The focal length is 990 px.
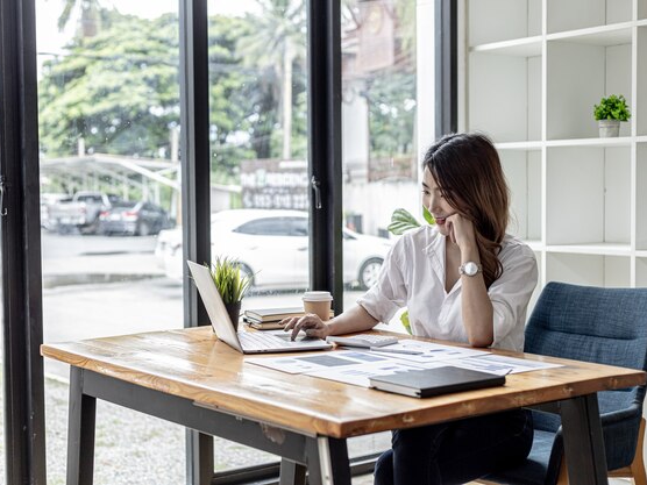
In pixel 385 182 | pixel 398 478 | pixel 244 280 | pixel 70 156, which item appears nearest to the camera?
pixel 398 478

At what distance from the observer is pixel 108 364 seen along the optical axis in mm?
2337

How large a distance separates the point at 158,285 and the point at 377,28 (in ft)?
4.69

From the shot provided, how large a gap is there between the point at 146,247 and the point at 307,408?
6.14ft

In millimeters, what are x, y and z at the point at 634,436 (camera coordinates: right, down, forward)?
(808, 504, 2581)

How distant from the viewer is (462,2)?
13.8ft

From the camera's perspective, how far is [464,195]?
2.69 metres

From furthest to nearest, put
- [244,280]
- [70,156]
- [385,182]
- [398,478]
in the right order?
[385,182] → [70,156] → [244,280] → [398,478]

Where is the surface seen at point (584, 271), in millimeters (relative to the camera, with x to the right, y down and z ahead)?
(1060, 118, 4034)

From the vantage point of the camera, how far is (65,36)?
129 inches

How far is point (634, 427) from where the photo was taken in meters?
2.57

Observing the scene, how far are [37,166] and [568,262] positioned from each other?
6.88ft

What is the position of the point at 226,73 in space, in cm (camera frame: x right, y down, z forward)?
(-36, -62, 365)

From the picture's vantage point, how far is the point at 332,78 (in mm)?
3874

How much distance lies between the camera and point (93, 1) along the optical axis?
10.9ft

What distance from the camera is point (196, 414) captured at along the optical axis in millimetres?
2104

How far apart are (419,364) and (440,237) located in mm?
674

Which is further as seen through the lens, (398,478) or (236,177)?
(236,177)

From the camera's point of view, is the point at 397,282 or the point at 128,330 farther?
the point at 128,330

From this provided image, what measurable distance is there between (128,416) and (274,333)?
953 mm

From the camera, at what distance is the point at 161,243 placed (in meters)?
3.55

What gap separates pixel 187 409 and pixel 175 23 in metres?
1.83
